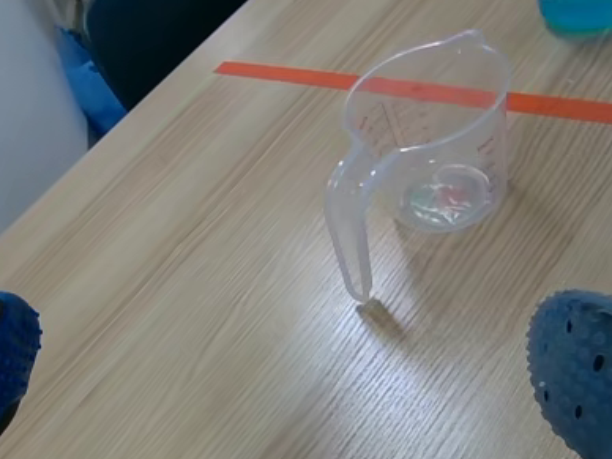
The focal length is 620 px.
**Question:** How far away from the viewer does pixel (560, 213) sit? Report lengths in cm. Answer in JSON.
**Answer:** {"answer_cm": 39}

**Question:** please estimate depth for pixel (444, 403)
Report lengths in cm. Answer in JSON.
**Answer:** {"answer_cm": 33}

**Question:** please estimate depth for pixel (85, 281)
Report lengths in cm. Answer in JSON.
**Answer:** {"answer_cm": 50}

**Question:** Determine whether pixel (461, 160) is located at a distance greater than 80 centimeters from the camera. Answer in JSON.
**Answer:** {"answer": false}

